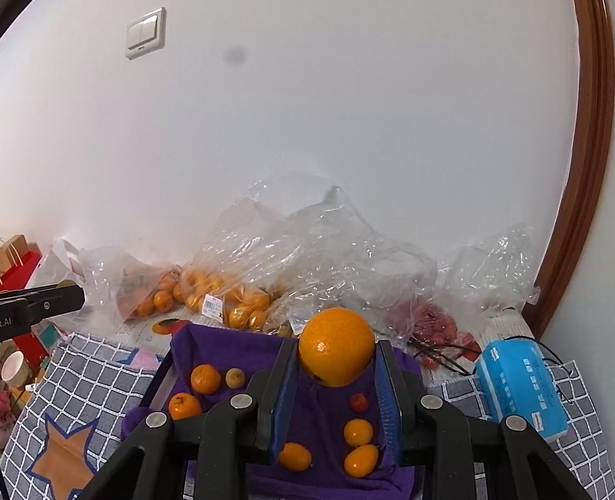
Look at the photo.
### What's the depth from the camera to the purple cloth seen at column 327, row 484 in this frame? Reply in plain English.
8.9 in, roughly.

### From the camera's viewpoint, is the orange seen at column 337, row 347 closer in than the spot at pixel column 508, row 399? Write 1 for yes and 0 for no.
1

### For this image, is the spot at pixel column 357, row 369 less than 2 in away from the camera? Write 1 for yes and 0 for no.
0

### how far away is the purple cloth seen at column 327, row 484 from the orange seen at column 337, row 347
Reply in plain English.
9.5 in or so.

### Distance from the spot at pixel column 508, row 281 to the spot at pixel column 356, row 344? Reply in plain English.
Roughly 15.1 in in a straight line.

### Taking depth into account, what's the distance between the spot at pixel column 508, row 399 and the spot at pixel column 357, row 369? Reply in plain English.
That's roughly 11.0 in.

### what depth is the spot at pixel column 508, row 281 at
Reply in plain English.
14.1 in or so.

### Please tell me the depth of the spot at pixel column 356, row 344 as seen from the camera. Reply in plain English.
4.1 in.

